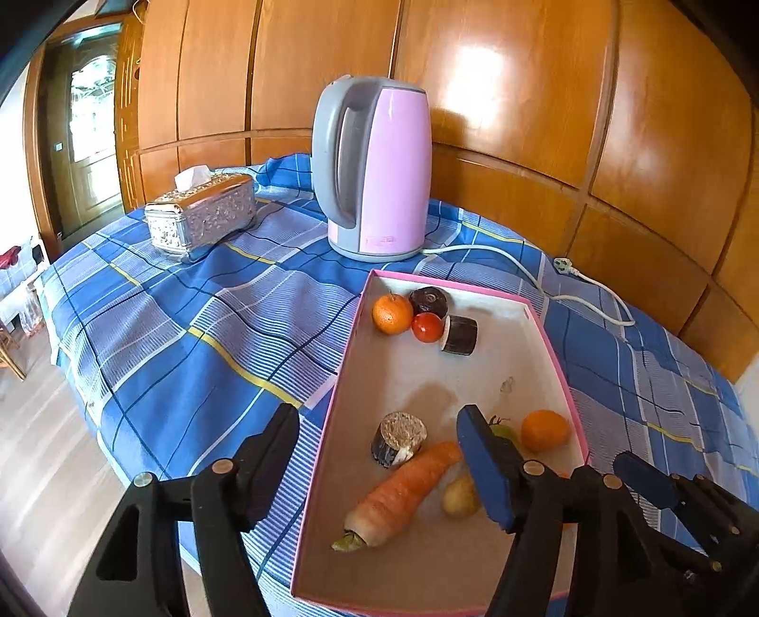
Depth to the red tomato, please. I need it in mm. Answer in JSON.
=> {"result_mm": 255}
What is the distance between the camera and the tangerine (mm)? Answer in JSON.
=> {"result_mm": 255}
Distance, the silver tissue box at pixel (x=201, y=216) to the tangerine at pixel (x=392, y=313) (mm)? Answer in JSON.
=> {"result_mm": 317}
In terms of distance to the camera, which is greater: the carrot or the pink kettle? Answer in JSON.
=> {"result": "pink kettle"}
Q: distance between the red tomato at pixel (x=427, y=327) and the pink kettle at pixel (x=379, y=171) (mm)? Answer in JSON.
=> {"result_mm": 191}
